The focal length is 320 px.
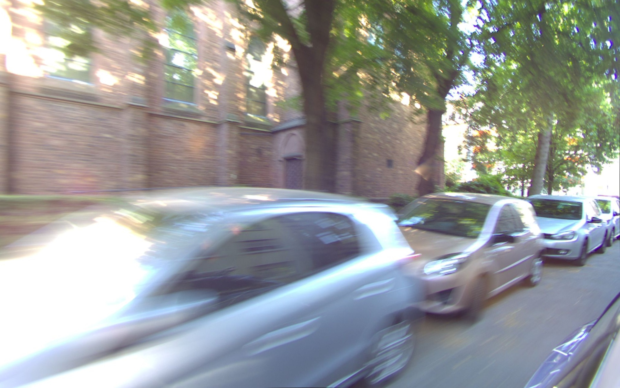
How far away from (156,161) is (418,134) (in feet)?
57.5

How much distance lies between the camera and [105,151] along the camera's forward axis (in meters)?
15.1

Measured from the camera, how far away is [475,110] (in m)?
16.4

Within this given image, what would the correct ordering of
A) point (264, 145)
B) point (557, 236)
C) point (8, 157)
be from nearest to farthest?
1. point (557, 236)
2. point (8, 157)
3. point (264, 145)

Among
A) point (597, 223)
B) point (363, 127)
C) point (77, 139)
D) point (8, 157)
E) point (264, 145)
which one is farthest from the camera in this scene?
point (264, 145)

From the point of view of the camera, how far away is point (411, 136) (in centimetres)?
2290

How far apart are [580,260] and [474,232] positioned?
4.72m

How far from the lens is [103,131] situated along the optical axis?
49.2 feet

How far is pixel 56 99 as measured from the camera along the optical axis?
45.5 feet

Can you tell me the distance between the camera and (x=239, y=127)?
19494mm

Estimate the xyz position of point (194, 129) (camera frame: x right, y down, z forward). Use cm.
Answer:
(-617, -325, 1775)

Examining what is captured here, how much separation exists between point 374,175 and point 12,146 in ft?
58.3

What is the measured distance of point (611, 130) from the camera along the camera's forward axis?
21.1 m

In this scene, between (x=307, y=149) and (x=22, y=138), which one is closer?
(x=307, y=149)

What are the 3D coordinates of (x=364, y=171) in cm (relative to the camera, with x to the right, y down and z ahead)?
(362, -111, 1967)

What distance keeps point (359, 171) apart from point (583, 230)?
12.7 meters

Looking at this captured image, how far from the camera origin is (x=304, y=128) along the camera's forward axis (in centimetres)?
853

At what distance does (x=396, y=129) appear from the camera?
21.6 meters

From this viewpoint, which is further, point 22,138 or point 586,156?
point 586,156

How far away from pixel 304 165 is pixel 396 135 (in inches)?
579

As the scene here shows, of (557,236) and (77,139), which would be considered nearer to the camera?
(557,236)

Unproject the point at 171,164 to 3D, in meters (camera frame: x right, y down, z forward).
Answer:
(-7.11, -1.33, 17.02)

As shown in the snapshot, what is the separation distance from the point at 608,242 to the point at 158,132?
18.2 meters
